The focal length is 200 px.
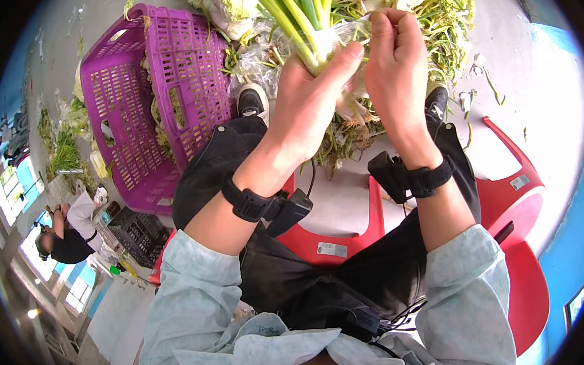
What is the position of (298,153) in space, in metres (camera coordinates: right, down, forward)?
(0.006, -0.029, 0.202)

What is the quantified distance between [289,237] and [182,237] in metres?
0.311

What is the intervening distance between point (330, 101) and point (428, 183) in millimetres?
133

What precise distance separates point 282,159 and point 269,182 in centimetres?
3.1

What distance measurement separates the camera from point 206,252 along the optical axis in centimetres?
22.9

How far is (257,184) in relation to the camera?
0.699 feet

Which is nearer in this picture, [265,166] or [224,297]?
[265,166]

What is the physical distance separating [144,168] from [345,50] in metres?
0.888

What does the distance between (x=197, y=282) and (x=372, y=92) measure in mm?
291

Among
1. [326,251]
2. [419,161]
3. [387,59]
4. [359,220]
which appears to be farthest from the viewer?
[359,220]

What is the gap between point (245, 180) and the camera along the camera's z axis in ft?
0.697

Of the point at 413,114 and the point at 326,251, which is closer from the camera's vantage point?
the point at 413,114

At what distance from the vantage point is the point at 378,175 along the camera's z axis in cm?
23.9

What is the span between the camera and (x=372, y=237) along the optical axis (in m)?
0.540

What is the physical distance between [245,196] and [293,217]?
6.6cm

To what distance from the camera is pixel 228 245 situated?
23.5cm

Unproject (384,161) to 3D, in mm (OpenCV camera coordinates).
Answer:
(114, -27, 232)

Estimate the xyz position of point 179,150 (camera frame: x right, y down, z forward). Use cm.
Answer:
(-27.7, -7.8, 44.0)

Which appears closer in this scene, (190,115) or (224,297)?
(224,297)

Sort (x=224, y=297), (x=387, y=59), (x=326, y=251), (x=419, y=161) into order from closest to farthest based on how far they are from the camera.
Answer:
(x=387, y=59)
(x=419, y=161)
(x=224, y=297)
(x=326, y=251)

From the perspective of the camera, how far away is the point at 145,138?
0.711 meters

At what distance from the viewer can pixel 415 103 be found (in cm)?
15.8

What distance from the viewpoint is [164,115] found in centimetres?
37.0
